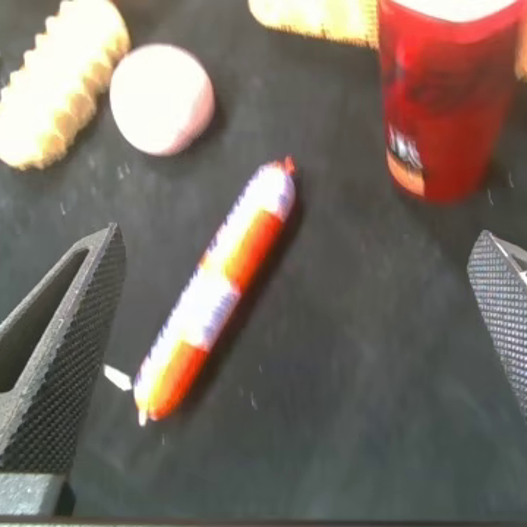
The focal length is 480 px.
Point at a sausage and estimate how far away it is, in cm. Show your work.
Pixel: (214, 293)
Endpoints: (192, 278), (236, 304)
Size in the image = √((236 - 192)² + (304 - 278)²) = 51 px
Actual size ≈ 3.1 cm
Depth = focal length · actual size / size in the image = 480 · 3.1 / 51 = 29.2 cm
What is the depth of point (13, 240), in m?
0.364
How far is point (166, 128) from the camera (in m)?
0.313
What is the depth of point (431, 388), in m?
0.253
